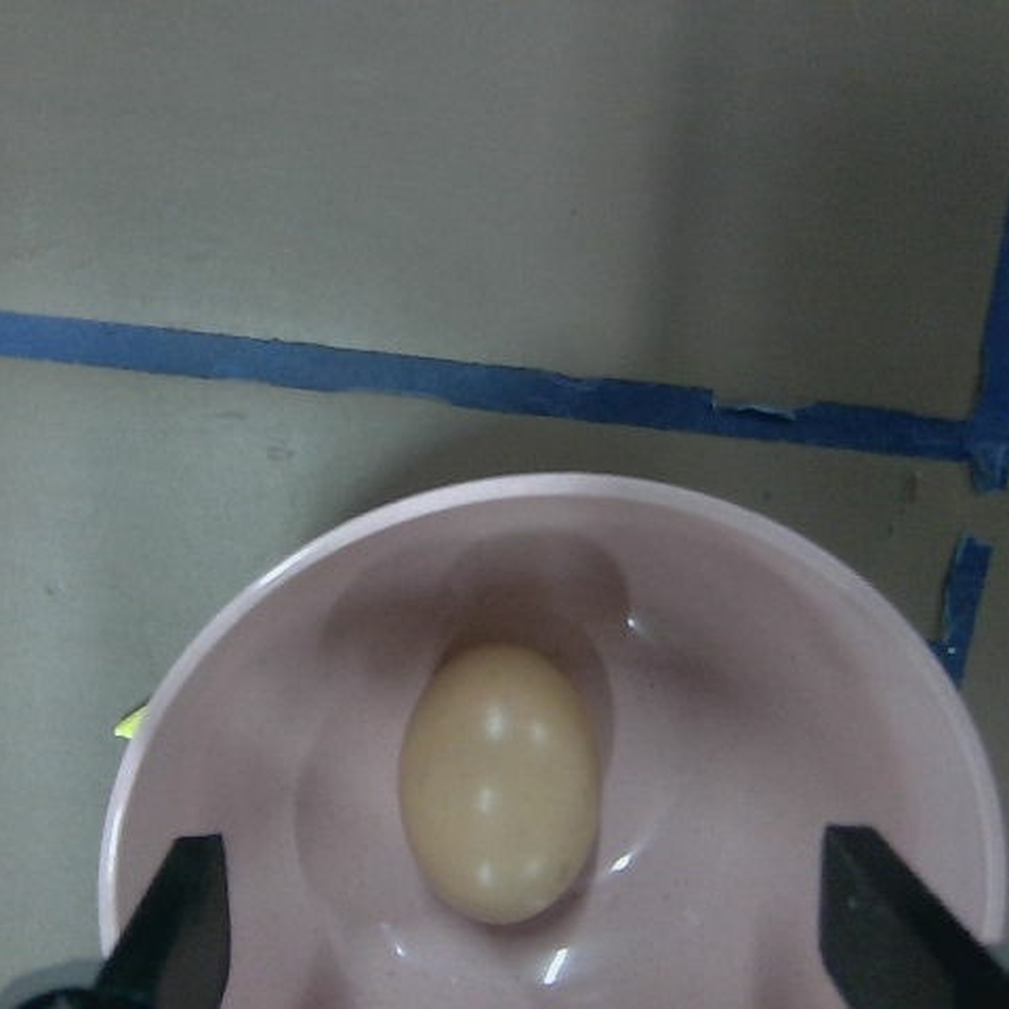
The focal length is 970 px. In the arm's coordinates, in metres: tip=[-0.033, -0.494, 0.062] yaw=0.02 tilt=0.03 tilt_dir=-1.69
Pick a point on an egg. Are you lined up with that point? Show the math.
Egg: pixel (499, 766)
Going straight down, the gripper lands at: (505, 776)
Gap right in the image ~ -0.002 m
Gap up in the image ~ 0.001 m
Image right, in the arm's axes = (cos(yaw), sin(yaw)) = (cos(0.02), sin(0.02)) = (1.000, 0.020)
Image up, in the arm's axes = (-sin(yaw), cos(yaw)) = (-0.020, 1.000)
Move = gap right * image right + gap up * image up = -0.002 * (1.000, 0.020) + 0.001 * (-0.020, 1.000) = (-0.002, 0.001) m
New position = tip + move = (-0.033, -0.494) + (-0.002, 0.001) = (-0.035, -0.493) m
Distance to move = sqrt((-0.002)**2 + 0.001**2) = 0.002 m
Lined up (within 0.02 m)? 0.002 < 0.02, so yes
